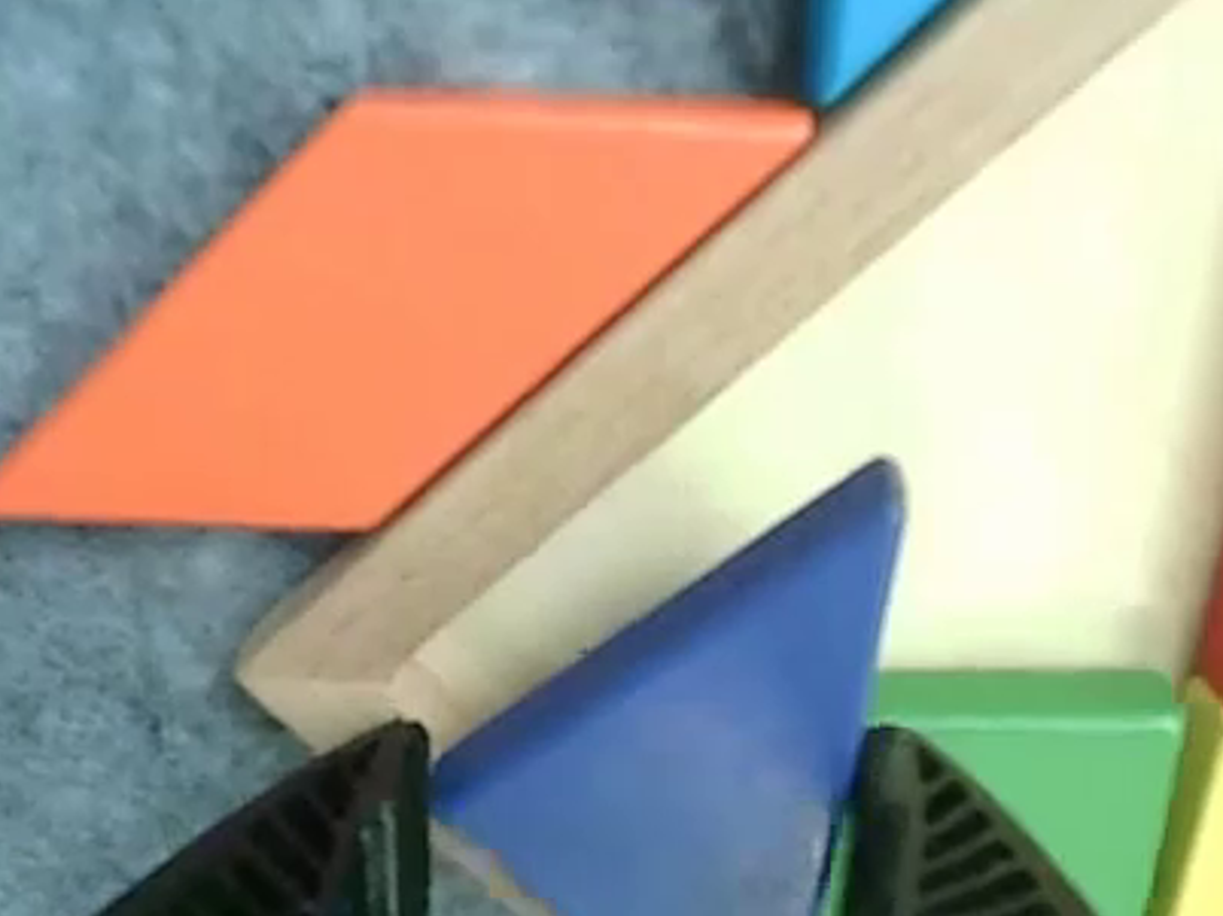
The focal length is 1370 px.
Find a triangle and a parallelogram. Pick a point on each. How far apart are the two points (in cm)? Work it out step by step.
Triangle: at (689, 786), depth ≈ 11.1 cm
Parallelogram: at (403, 296), depth ≈ 10.5 cm
Difference in the image plane ≈ 4.5 cm
Depth difference = 11.1 - 10.5 = 0.6 cm
Total distance = √(difference in the image plane² + depth difference²) = √(4.5² + 0.6²) = 4.5 cm
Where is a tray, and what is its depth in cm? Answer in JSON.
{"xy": [552, 464], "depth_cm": 11.1}
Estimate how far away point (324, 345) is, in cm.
10.7
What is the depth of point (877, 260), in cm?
10.3
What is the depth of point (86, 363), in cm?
11.8
